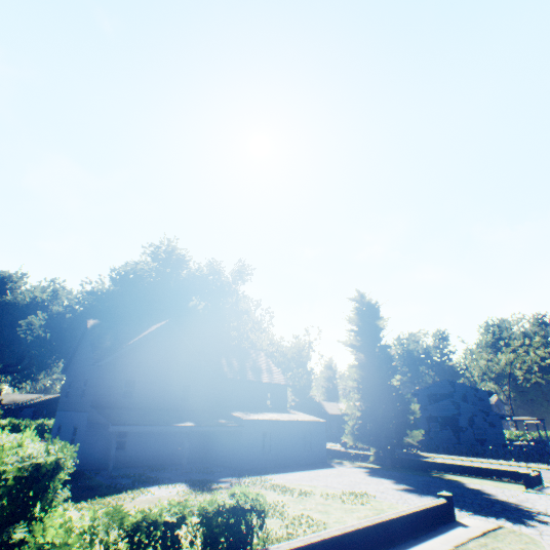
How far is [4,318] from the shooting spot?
5259 cm

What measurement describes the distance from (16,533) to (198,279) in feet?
155

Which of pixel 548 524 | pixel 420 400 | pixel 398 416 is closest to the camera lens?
pixel 548 524

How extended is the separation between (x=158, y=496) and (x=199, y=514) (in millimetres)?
10373

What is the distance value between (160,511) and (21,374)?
72.6 metres

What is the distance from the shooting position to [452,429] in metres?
45.5

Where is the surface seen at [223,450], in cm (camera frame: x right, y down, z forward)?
(-426, 1427, 2636)

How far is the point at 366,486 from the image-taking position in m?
20.2

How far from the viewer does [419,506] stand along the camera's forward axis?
1265 centimetres

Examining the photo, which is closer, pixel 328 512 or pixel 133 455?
pixel 328 512

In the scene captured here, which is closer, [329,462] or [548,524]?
[548,524]

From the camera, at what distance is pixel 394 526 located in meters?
11.2

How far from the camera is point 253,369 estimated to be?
35854mm

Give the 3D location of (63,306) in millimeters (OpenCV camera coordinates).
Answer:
(-30802, 4740, 45686)

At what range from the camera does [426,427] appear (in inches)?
1841

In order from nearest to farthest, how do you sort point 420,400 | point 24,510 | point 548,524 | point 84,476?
1. point 24,510
2. point 548,524
3. point 84,476
4. point 420,400

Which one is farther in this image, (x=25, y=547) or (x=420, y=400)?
(x=420, y=400)

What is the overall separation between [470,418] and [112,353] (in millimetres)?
45055

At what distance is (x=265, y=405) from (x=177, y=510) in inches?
1102

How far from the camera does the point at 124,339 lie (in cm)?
2867

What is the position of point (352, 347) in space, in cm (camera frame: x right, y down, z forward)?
(751, 728, 3309)

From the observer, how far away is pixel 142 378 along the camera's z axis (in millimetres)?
26018

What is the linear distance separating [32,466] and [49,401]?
180ft
